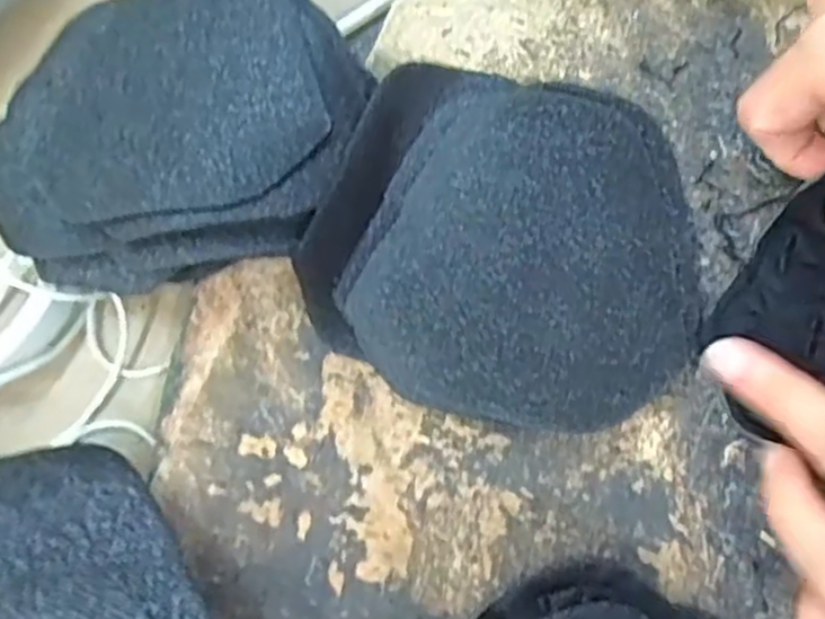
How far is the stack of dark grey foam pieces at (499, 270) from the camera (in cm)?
25.7
